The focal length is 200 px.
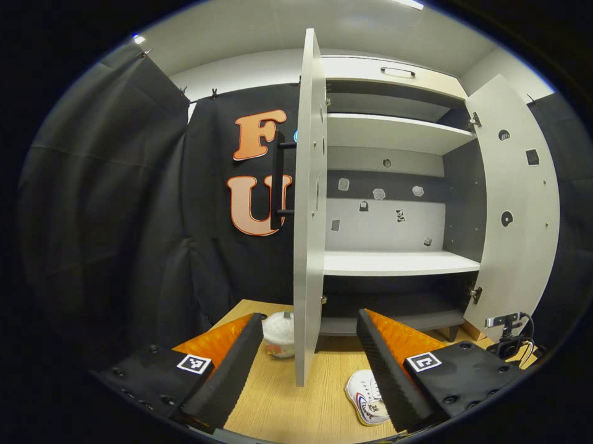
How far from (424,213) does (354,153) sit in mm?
359

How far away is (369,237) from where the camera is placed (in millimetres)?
662

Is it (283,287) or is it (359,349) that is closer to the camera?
(359,349)

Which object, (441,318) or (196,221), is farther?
(196,221)

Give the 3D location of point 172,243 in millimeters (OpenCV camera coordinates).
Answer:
(-601, 116, 811)

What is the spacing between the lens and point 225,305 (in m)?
0.890

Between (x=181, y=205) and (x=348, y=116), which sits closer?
(x=348, y=116)

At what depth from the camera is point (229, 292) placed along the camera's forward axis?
91.7 cm

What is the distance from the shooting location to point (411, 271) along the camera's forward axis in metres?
0.400

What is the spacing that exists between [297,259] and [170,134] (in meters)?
1.068

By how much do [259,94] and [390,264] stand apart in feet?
3.796

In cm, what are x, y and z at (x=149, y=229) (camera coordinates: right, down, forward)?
(-64.2, 3.4, 68.4)

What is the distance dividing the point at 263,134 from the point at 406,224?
0.803 metres

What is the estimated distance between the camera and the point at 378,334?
100mm

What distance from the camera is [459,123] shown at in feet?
1.323

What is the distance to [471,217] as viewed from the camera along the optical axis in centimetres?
41.9

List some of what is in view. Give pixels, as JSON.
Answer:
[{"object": "black bar handle", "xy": [278, 179]}]

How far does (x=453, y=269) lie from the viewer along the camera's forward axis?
341 mm
